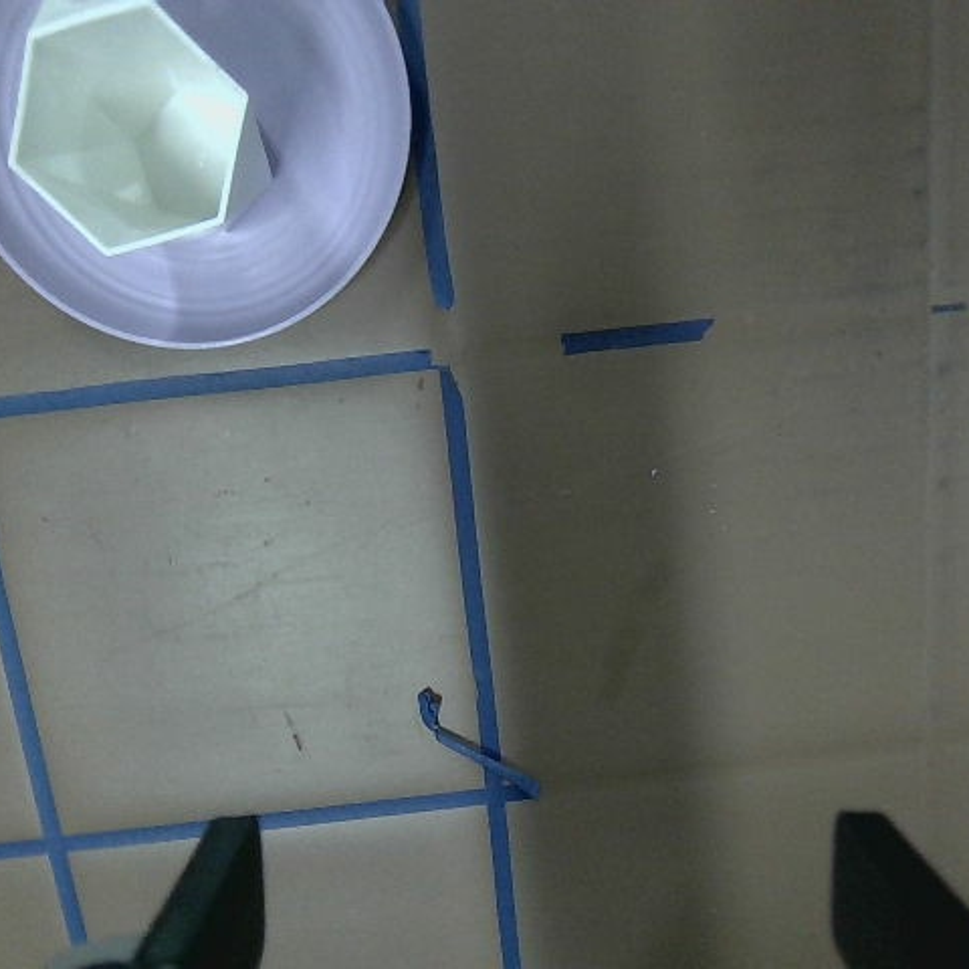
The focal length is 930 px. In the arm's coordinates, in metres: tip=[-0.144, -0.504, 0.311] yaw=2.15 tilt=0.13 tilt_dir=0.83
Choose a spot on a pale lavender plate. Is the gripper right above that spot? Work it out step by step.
Pale lavender plate: at (319, 65)
Where the gripper would land: (484, 460)
Offset right in the picture ~ -0.072 m
Offset up in the picture ~ 0.182 m
Picture right, in the arm's axes = (cos(yaw), sin(yaw)) = (cos(2.15), sin(2.15)) = (-0.547, 0.837)
Picture up, in the arm's axes = (-sin(yaw), cos(yaw)) = (-0.837, -0.547)
Move = offset right * picture right + offset up * picture up = -0.072 * (-0.547, 0.837) + 0.182 * (-0.837, -0.547) = (-0.113, -0.160) m
New position = tip + move = (-0.144, -0.504) + (-0.113, -0.160) = (-0.257, -0.664) m
Length of the move = sqrt((-0.113)**2 + (-0.160)**2) = 0.196 m
Lined up (within 0.02 m)? 0.196 >= 0.02, so no
